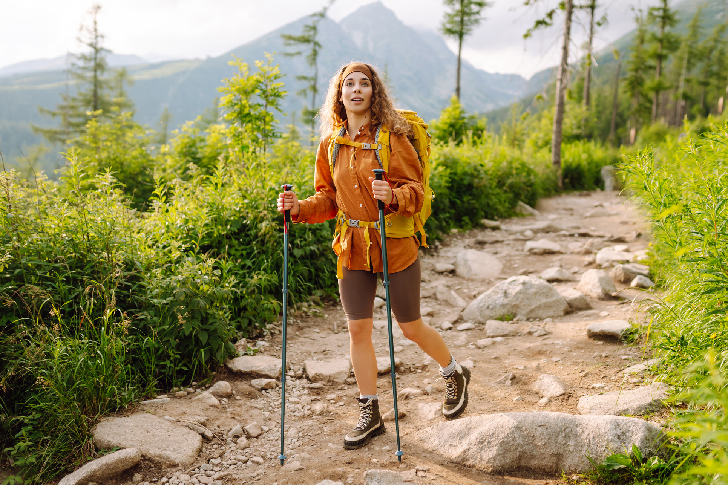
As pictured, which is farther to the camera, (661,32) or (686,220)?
(661,32)

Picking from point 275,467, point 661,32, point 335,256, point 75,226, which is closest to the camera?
point 275,467

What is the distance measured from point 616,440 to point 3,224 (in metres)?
4.73

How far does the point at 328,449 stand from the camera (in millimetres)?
3293

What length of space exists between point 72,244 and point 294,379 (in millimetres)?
2351

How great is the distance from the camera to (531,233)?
9.88m

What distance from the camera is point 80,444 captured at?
3133 mm

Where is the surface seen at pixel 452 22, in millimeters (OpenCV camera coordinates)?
(5021, -12489, 25507)

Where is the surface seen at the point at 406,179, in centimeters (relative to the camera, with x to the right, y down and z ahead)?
(29, -43, 309)

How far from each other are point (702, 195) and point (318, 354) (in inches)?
148

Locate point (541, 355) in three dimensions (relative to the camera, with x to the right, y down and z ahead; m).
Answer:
(1.72, 1.09, 4.40)

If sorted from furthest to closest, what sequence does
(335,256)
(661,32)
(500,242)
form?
(661,32), (500,242), (335,256)

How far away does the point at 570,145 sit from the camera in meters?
19.0

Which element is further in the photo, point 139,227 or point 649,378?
point 139,227

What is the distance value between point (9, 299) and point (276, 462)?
7.37 ft

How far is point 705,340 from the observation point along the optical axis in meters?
2.76

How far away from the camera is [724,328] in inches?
102

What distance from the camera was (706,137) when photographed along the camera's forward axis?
3.66m

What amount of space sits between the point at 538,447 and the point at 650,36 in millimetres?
45194

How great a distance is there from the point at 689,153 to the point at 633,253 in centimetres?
412

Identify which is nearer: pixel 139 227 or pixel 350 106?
pixel 350 106

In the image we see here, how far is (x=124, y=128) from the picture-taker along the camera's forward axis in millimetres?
11867

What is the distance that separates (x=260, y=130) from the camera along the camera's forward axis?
7.77 meters
